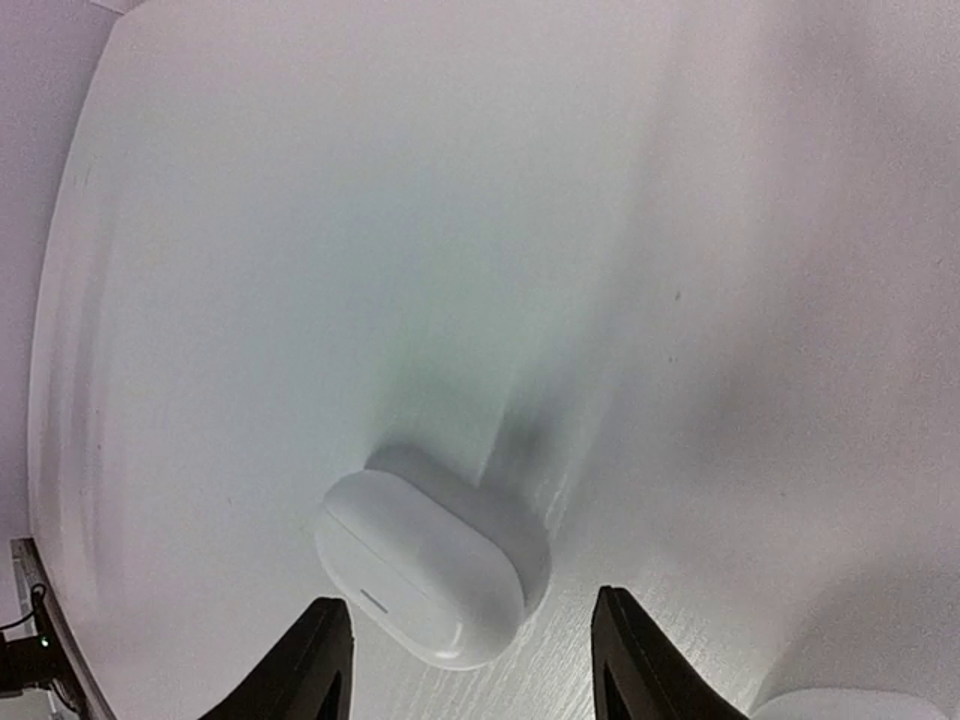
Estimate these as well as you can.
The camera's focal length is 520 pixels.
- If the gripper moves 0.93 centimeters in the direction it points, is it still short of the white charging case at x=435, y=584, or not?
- yes
